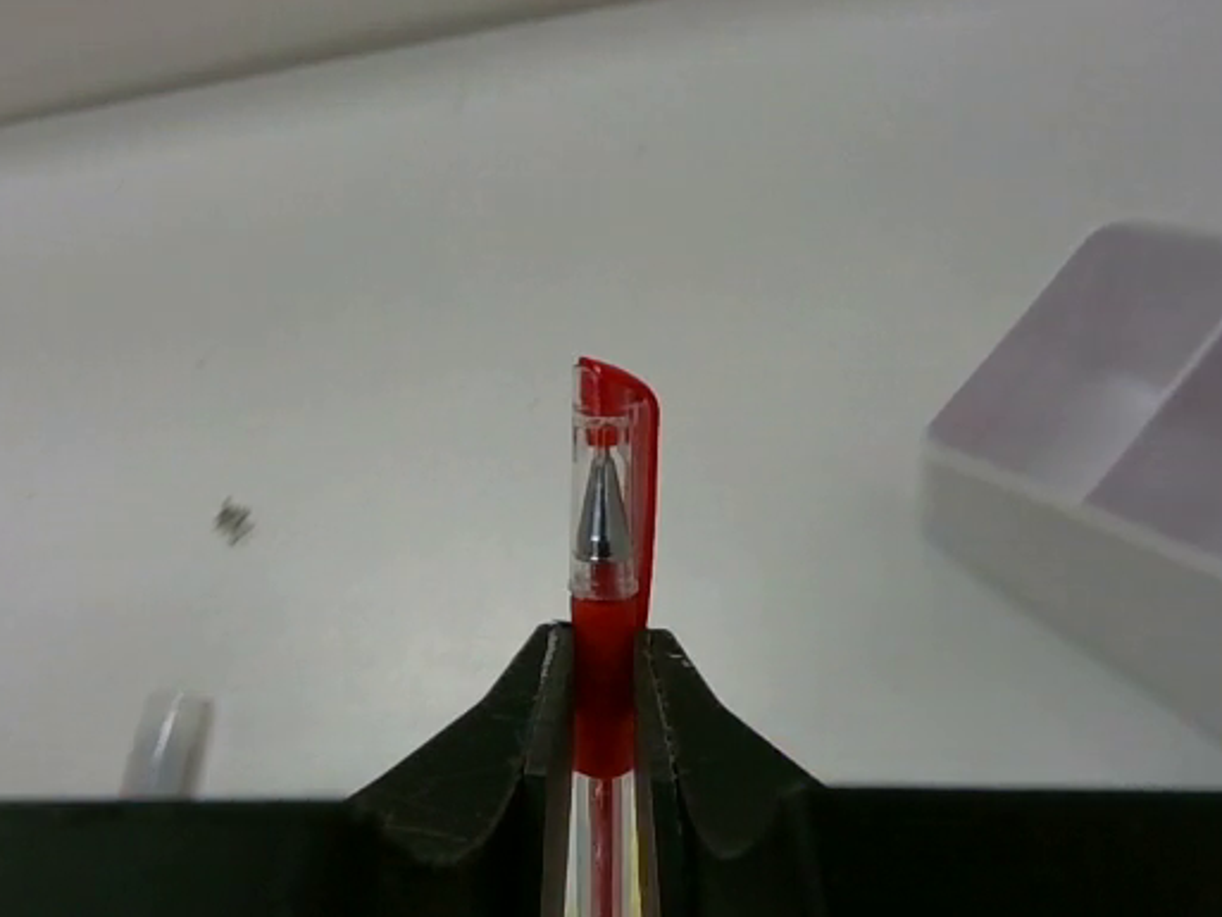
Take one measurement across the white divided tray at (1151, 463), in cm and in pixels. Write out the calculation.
Real span ≈ 13.4 cm
Edge pixels: (1148, 227), (1148, 687)
Span in the image = 687 - 227 = 460 px
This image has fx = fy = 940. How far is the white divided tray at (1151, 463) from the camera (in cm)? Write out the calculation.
Depth = focal length * real span / span in the image = 940 * 13.4 / 460 = 27.4 cm
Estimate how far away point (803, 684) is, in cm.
31.7
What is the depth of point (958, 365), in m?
0.34
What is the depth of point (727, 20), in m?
0.43
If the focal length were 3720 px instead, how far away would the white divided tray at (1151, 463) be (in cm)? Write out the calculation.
Depth = focal length * real span / span in the image = 3720 * 13.4 / 460 = 108.4 cm
